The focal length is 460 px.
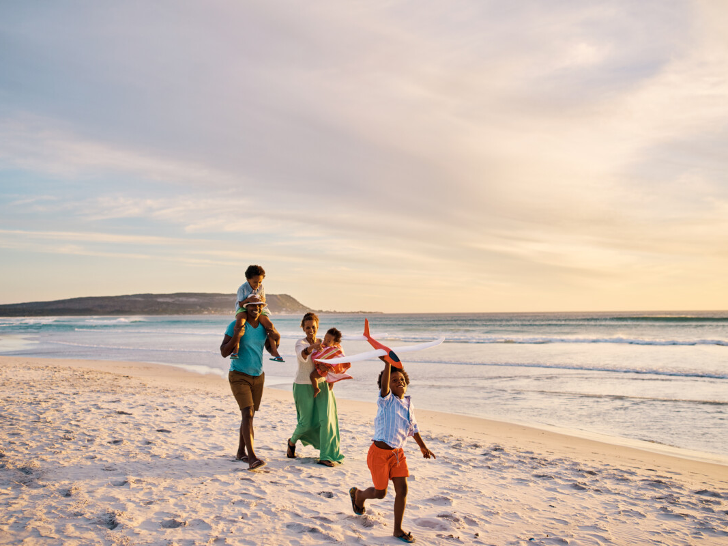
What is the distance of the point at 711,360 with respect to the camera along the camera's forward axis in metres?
19.0

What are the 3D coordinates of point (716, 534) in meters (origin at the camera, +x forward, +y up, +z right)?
(3.87, -2.27, 3.05)

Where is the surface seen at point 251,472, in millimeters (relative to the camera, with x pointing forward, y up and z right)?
(4987, -2155, -1207)

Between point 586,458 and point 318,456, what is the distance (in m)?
3.74

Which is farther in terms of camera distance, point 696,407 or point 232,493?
point 696,407

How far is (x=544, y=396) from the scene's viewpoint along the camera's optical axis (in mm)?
11586

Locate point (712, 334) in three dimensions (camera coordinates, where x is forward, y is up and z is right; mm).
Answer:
(34585, -4815, 26982)

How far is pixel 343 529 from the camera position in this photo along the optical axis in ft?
12.0

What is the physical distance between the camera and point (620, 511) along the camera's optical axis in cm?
433

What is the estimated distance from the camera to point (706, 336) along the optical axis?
33444 millimetres

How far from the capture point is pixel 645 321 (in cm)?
5542

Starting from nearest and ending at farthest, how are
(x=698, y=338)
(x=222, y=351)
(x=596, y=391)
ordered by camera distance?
(x=222, y=351) < (x=596, y=391) < (x=698, y=338)

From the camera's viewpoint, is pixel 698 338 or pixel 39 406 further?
pixel 698 338

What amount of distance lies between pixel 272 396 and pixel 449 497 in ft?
24.5

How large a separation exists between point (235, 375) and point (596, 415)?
784cm

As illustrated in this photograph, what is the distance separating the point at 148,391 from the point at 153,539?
27.0 feet

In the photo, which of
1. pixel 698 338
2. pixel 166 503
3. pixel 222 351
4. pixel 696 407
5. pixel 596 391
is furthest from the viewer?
pixel 698 338

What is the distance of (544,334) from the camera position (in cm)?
3990

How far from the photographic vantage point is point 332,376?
215 inches

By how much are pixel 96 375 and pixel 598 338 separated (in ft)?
108

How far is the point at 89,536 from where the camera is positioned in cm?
330

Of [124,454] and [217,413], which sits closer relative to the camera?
[124,454]

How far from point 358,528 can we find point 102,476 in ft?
8.70
